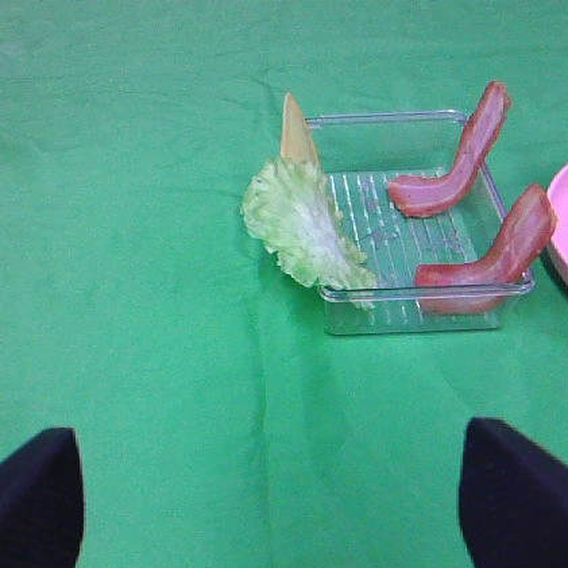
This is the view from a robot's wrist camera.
Query: Should the hand be moved left or right to match up with the bacon located at (421,196)? Return JSON.
Result: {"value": "right"}
Query: Along the approach direction, how far is the bacon located at (421,196) past the fingertips? Measure in cm. Return JSON.
Result: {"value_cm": 42.0}
